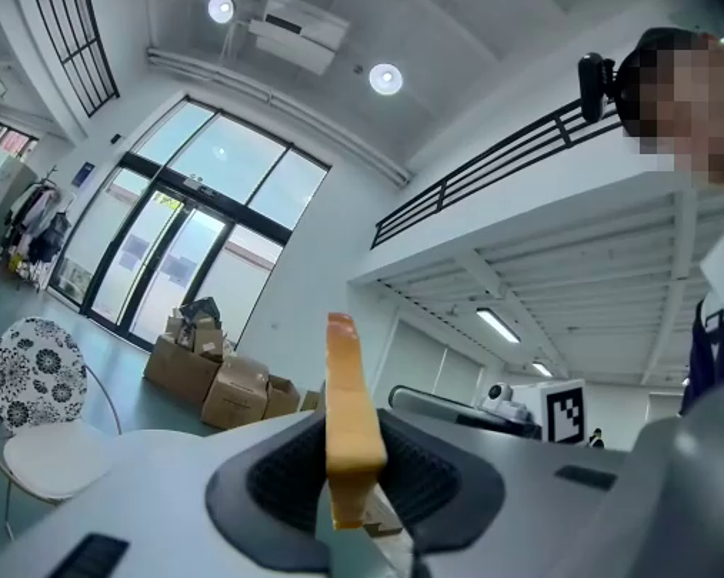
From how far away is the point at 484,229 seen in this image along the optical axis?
1581 millimetres

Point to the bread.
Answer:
(353, 423)

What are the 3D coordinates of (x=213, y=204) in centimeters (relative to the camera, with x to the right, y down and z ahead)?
(-241.5, -144.7, 299.9)

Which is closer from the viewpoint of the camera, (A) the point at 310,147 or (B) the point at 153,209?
(B) the point at 153,209

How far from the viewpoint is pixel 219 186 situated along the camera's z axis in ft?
10.16

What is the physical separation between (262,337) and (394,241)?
232.6cm

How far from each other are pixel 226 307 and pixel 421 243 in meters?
2.87

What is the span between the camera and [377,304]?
3.89m

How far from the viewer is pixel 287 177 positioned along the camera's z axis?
3.73 m

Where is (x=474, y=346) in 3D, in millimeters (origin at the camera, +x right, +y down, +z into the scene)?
(2869, 1401, 5056)

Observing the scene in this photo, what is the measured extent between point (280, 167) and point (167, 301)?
10.160 ft

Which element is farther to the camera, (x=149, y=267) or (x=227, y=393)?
(x=149, y=267)

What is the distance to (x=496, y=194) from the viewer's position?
162.6cm

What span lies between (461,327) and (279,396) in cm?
393.3

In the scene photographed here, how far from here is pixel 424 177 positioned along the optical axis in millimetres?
3695

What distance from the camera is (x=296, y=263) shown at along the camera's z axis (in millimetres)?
3309

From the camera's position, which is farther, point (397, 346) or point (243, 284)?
point (397, 346)

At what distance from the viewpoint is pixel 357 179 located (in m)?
4.13
